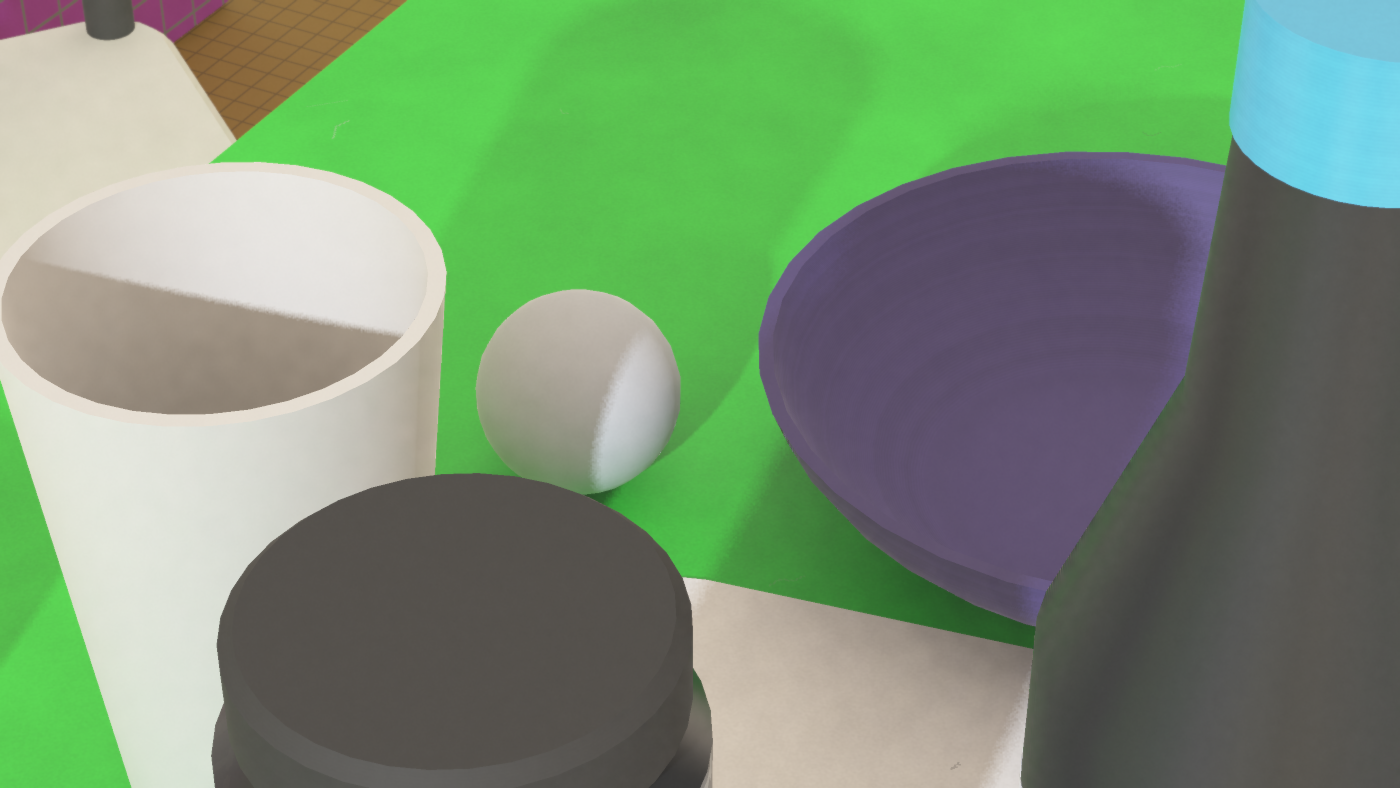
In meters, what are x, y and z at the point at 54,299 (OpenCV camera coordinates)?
(-0.109, -0.016, 0.467)

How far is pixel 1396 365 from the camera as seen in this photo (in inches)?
11.62

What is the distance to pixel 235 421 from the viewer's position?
0.42 m

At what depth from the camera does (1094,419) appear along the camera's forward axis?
1.960 ft

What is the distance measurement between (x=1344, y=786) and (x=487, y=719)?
0.322 ft

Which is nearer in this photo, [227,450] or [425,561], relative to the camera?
[425,561]

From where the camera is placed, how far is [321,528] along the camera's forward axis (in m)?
0.34

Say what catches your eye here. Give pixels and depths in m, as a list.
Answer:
- cup (209, 338): 0.492 m

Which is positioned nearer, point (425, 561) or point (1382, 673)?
point (1382, 673)

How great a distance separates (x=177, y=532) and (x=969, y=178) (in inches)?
9.36

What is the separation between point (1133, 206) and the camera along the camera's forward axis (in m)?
0.62

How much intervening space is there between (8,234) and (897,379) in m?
0.94

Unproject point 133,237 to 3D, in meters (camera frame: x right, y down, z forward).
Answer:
(-0.098, -0.027, 0.477)

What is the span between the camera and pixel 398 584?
33.5 centimetres

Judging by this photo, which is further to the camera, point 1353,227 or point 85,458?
point 85,458

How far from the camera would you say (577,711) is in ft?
1.04

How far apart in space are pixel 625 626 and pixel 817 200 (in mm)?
356

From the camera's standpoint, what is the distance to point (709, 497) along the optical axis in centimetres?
58.3
